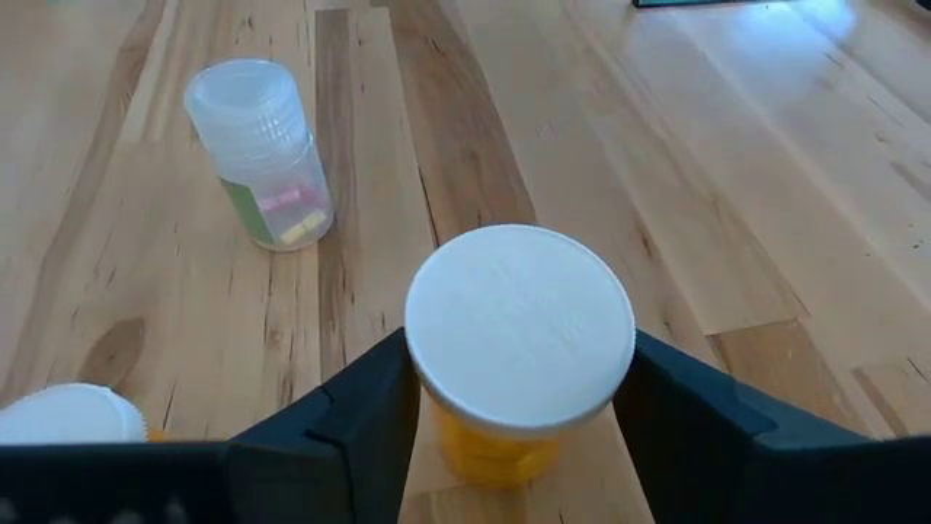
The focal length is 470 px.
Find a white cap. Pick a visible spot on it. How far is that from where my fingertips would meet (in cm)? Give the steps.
Where the fingertips would meet: at (519, 343), depth ≈ 10.9 cm
White cap: at (520, 328), depth ≈ 8.9 cm
Forward = object depth − fingertip depth = 8.9 − 10.9 = -2.0 cm
Right of the fingertips ≈ -0.2 cm
Down from the fingertips ≈ -0.6 cm
Straight-line distance = √(forward² + right² + down²) = √((-2.0)² + (-0.2)² + (-0.6)²) = 2.1 cm
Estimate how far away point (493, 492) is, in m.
0.134
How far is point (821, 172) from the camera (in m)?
0.220
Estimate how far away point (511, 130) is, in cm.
23.0
